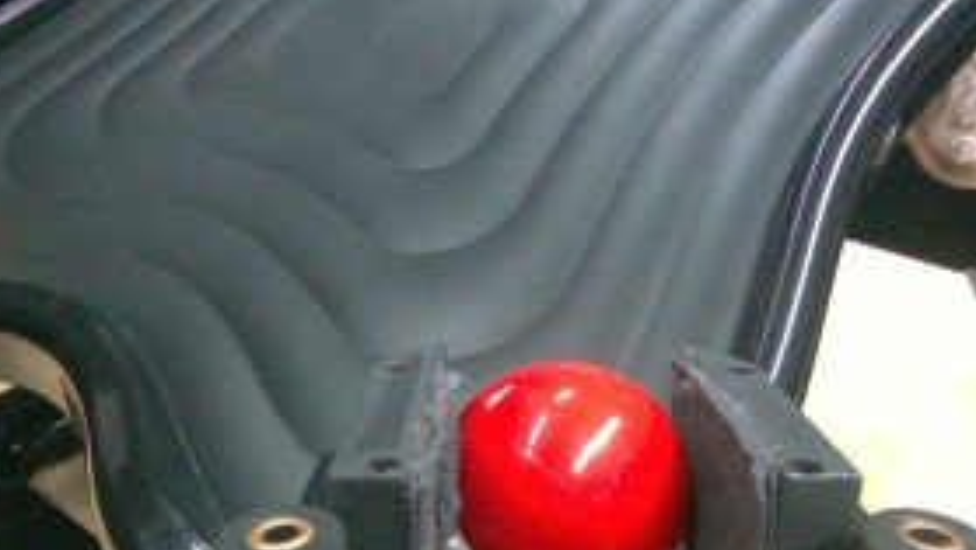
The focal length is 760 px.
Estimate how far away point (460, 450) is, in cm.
9.7
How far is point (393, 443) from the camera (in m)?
0.080
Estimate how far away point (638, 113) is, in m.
0.222
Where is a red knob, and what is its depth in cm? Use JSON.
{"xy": [571, 485], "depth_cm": 9.0}
